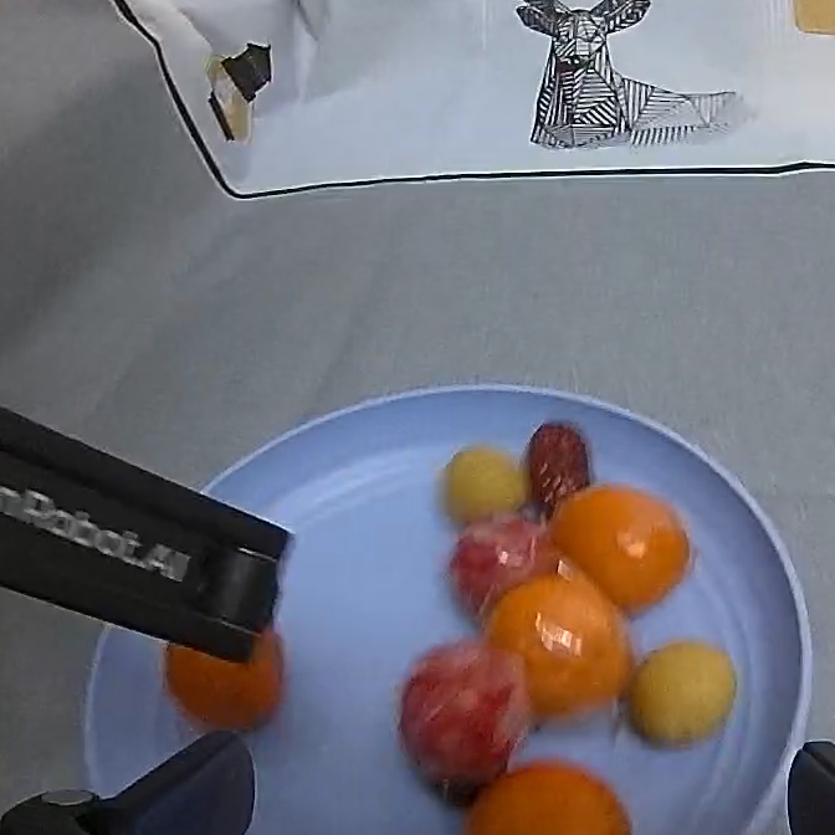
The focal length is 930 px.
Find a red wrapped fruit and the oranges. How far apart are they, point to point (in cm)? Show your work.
Red wrapped fruit: at (462, 711), depth ≈ 20.6 cm
Oranges: at (561, 634), depth ≈ 22.4 cm
Difference across the image ≈ 2.7 cm
Depth difference = 22.4 - 20.6 = 1.8 cm
Total distance = √(difference across the image² + depth difference²) = √(2.7² + 1.8²) = 3.2 cm
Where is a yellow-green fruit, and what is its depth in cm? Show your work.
Position in the image: (483, 482)
Opposite edges: (442, 491), (522, 473)
Size in pixels = √((522 - 442)² + (491 - 473)²) = 82 px
True size ≈ 2.6 cm
Distance = focal length × true size / size in pixels = 930 × 2.6 / 82 = 29.5 cm
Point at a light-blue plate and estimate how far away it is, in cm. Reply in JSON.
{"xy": [332, 516], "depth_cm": 29.6}
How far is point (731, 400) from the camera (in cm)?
31.8
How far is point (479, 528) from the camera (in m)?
0.261
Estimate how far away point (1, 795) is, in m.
0.250
